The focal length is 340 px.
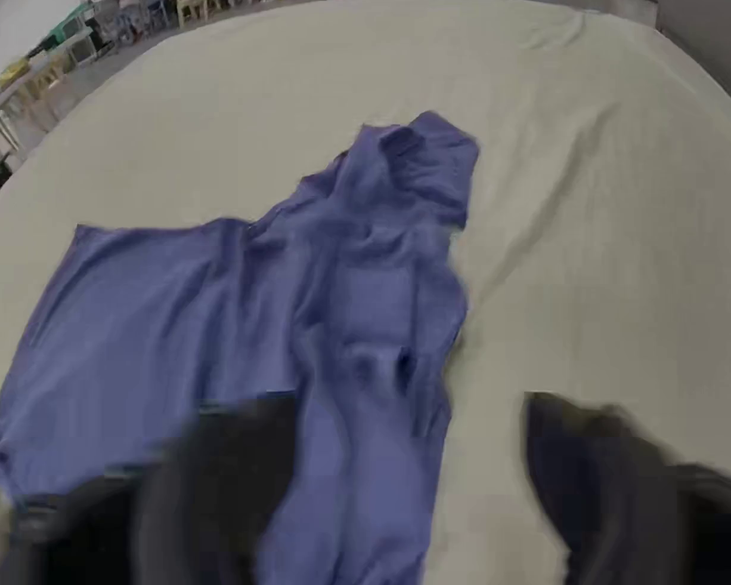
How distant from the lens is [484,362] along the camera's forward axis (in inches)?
8.71

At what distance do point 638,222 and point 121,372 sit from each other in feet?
1.645

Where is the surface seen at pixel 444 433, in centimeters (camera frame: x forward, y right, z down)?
(20.4, 4.8, 9.2)

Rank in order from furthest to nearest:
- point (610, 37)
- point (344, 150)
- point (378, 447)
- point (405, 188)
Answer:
point (610, 37) → point (344, 150) → point (405, 188) → point (378, 447)

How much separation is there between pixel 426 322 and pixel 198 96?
628 mm

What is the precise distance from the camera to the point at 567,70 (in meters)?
0.409

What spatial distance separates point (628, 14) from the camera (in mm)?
2124

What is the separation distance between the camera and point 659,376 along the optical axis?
18.2 cm

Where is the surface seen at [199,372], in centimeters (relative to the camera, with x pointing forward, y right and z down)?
(24.2, -12.9, 6.4)

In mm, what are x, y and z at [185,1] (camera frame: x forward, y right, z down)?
(3270, -2859, -4049)

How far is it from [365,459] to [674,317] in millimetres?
262

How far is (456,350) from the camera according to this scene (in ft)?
0.751

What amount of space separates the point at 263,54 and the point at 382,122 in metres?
0.465

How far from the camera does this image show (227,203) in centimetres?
35.0

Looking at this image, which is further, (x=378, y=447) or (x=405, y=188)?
(x=405, y=188)

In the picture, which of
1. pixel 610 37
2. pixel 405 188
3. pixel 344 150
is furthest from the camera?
pixel 610 37

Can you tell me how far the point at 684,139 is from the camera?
0.952 ft

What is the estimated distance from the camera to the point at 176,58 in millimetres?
784

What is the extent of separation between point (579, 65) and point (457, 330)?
21.49 inches

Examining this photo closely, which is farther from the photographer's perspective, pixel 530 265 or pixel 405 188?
pixel 405 188

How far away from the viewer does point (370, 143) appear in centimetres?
31.7

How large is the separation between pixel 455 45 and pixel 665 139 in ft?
1.336

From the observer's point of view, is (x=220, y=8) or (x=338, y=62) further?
(x=220, y=8)
